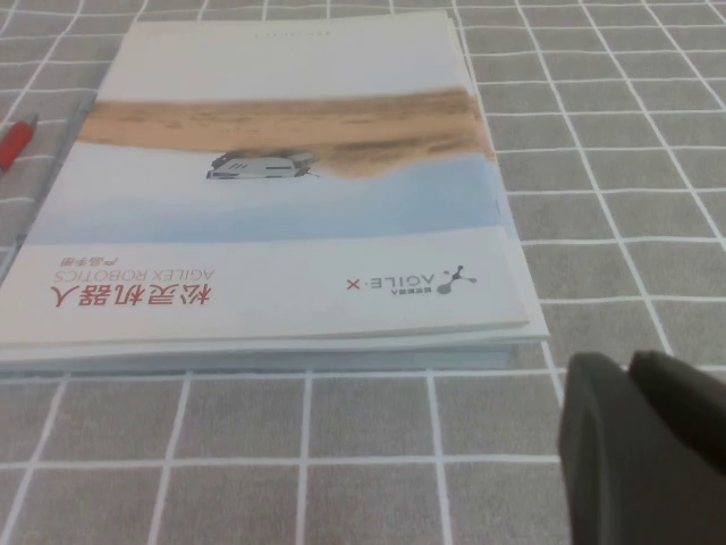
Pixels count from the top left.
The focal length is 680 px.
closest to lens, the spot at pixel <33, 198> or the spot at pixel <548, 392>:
the spot at pixel <548, 392>
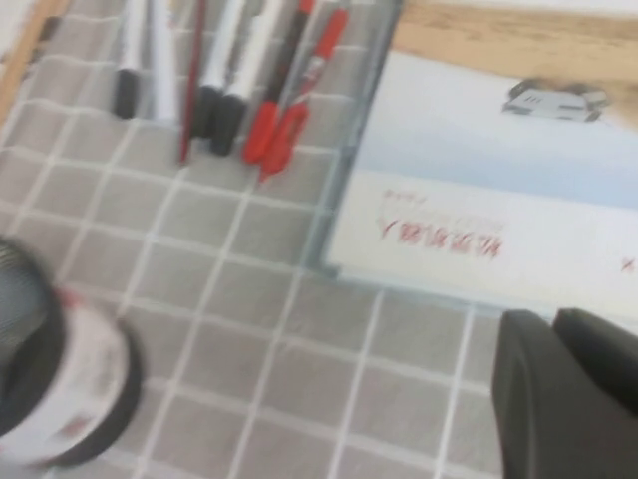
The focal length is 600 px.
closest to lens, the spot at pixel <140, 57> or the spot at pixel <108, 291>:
the spot at pixel <108, 291>
